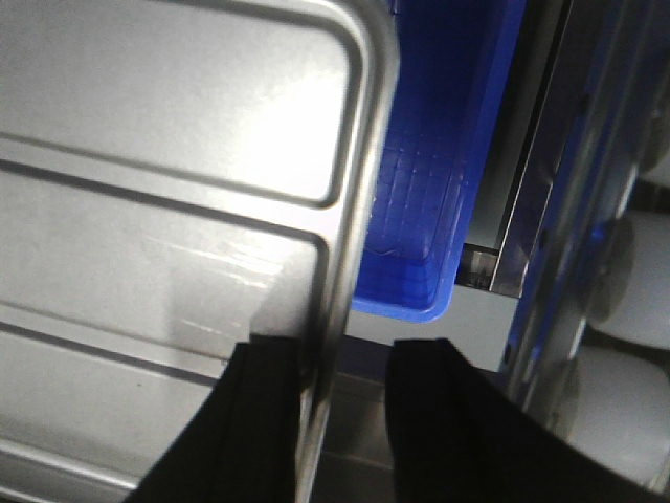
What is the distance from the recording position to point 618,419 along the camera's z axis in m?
0.146

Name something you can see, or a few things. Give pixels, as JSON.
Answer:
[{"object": "blue bin", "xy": [419, 210]}]

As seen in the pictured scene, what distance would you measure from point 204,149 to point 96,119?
23 millimetres

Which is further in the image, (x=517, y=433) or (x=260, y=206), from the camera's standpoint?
(x=260, y=206)

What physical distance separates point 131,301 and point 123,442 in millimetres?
40

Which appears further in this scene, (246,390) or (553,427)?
(553,427)

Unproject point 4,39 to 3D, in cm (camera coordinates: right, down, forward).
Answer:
(-6.7, -3.9, 10.5)

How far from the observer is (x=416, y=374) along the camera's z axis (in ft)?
0.306

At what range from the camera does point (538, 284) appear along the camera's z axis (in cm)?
18.2

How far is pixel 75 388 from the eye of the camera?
129 millimetres

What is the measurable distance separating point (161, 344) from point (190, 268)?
22 millimetres

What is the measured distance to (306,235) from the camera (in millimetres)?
109

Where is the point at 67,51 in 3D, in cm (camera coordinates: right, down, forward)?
(-5.4, -3.7, 10.4)

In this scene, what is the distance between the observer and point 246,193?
0.108m

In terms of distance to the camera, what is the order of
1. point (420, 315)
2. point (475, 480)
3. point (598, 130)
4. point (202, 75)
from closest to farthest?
point (475, 480) < point (202, 75) < point (598, 130) < point (420, 315)

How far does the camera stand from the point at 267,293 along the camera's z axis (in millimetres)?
115

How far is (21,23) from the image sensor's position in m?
0.104

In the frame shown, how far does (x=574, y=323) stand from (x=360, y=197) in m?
0.097
